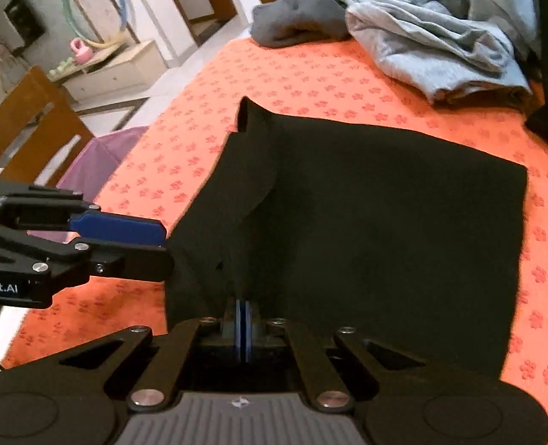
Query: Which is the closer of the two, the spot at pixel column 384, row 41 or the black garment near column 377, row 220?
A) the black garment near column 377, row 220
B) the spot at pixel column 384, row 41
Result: A
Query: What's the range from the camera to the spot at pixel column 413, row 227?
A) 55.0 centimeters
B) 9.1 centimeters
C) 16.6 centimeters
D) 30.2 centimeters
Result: C
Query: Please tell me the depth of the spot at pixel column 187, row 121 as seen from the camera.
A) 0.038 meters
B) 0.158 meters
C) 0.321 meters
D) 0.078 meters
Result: C
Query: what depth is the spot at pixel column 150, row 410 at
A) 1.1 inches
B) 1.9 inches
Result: B
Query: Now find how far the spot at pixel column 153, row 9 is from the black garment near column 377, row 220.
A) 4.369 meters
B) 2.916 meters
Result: B
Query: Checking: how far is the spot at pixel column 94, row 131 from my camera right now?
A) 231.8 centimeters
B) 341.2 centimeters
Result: A
